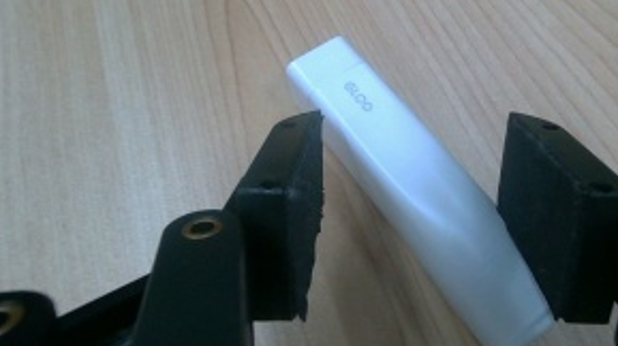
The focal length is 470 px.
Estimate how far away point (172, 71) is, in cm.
14.8
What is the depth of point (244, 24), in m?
0.158
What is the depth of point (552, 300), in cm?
7.8
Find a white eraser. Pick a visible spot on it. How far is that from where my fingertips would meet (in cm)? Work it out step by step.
Where the fingertips would meet: at (403, 156), depth ≈ 11.2 cm
White eraser: at (435, 206), depth ≈ 10.8 cm
Ahead = object depth − fingertip depth = 10.8 − 11.2 = -0.4 cm
Right of the fingertips ≈ 0.7 cm
Down from the fingertips ≈ 1.1 cm
Distance = √(ahead² + right² + down²) = √((-0.4)² + 0.7² + 1.1²) = 1.4 cm
